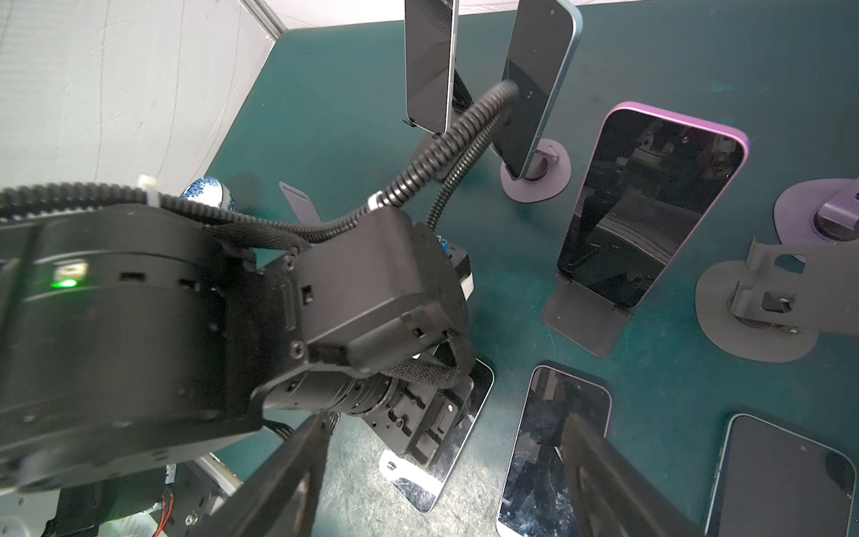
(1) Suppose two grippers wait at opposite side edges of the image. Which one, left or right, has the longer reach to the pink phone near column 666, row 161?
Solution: Left.
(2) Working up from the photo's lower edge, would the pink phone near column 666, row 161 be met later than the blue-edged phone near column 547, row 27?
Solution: No.
